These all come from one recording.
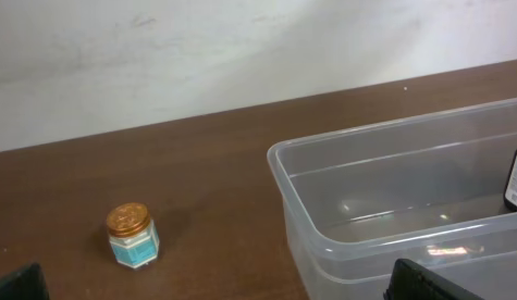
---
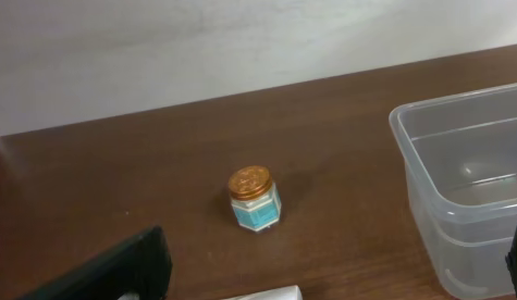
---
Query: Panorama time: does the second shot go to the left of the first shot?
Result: yes
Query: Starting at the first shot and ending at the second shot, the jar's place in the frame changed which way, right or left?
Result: right
